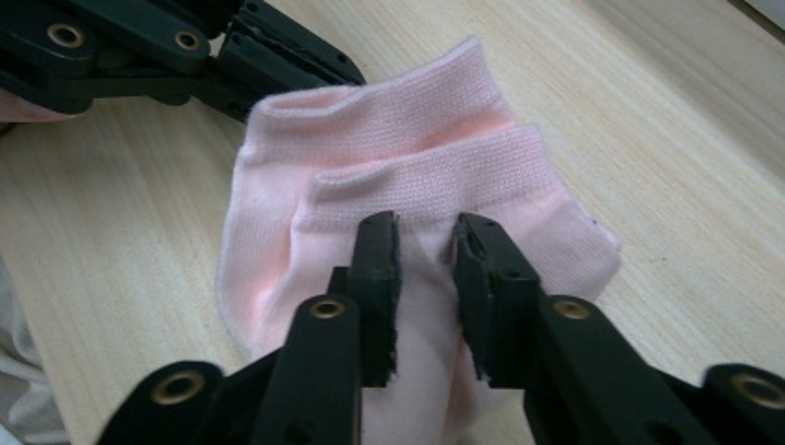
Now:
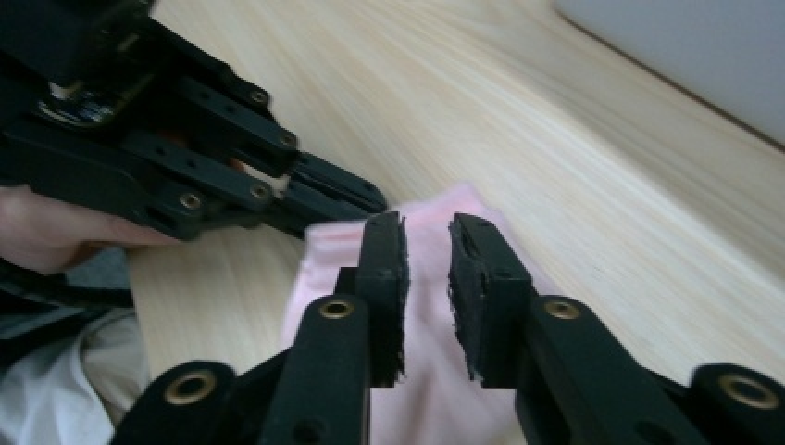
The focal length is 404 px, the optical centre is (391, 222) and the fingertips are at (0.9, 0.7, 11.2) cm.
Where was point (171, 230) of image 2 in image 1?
[30, 89]
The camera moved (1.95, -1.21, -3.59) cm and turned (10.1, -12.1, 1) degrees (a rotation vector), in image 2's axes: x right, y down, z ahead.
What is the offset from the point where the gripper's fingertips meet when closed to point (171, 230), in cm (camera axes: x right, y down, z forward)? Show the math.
Same point in image 1: (30, 89)
Lens distortion: small
With the camera's turn undone = (30, 89) rotated by (-10.1, 12.1, -1) degrees = (169, 182)
Shift in y = 182 - 230 = -48 px
Pixels from centre = 182 - 222 = -40 px
Depth = (focal length * move down - pixels from centre * move ahead) / shift = (404 * (-1.21) - (-40) * (-3.59)) / (-48) = (-488.84 - 143.6) / (-48) = -632.44 / (-48) = 13.2 cm
Right of the camera = (x - centre x) * depth / focal length = (171 - 391) * 13.2 / 404 = -7.2 cm
Down from the camera = (y - centre y) * depth / focal length = (230 - 222) * 13.2 / 404 = 0.3 cm
Offset = (right, down, depth) - fingertips = (-7.2, 0.3, 13.2) - (0.9, 0.7, 11.2) = (-8.1, -0.4, 2.0) cm
Would closing now pinch that exact spot? no
